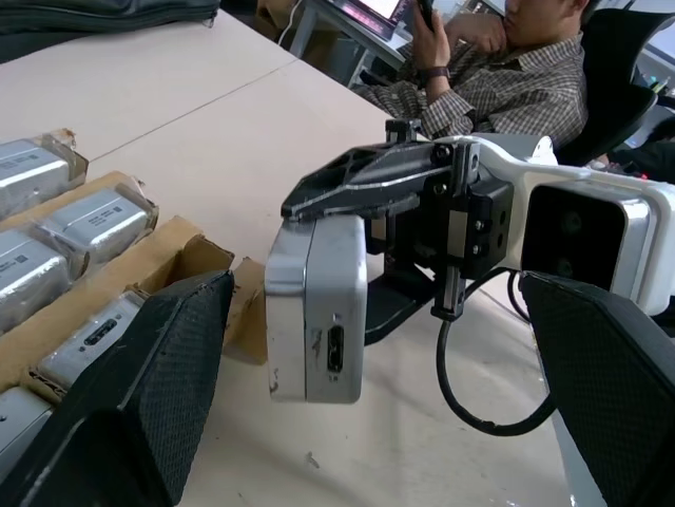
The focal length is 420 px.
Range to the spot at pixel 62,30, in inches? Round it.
Its depth is about 13 in.
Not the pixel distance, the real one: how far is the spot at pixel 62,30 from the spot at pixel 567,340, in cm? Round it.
About 43 cm.
